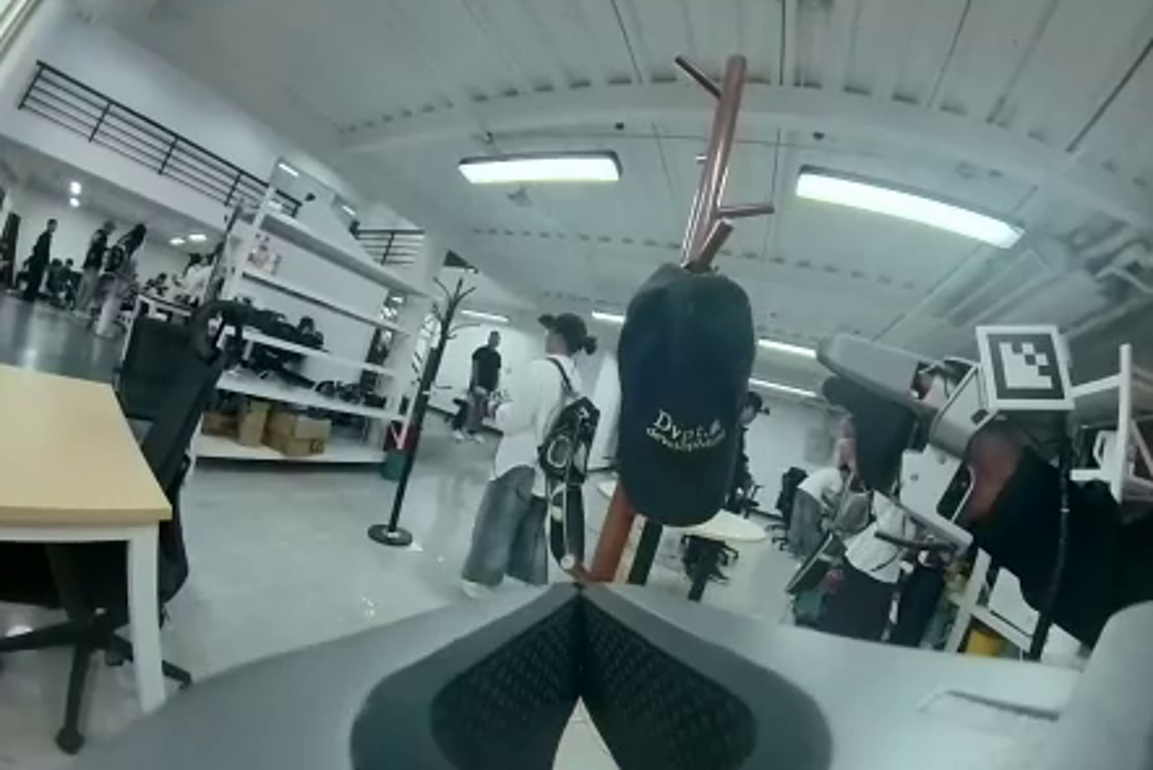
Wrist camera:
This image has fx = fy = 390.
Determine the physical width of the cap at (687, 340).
4.6 inches

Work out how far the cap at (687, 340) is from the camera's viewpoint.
13.4 inches

